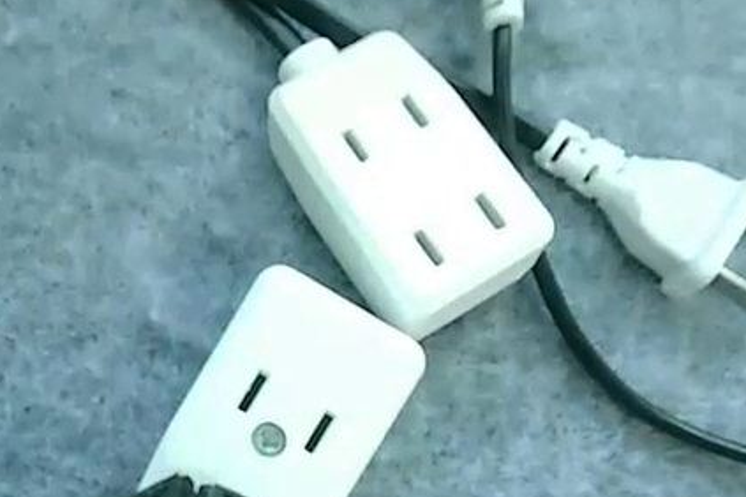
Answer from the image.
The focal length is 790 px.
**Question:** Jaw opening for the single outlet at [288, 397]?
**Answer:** It's about 1.1 inches across.

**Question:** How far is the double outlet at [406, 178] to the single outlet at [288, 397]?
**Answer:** Roughly 1.6 inches.

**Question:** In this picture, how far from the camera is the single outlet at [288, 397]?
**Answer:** It's about 4.5 inches away.

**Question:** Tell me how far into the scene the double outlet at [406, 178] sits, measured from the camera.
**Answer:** Around 5.0 inches.

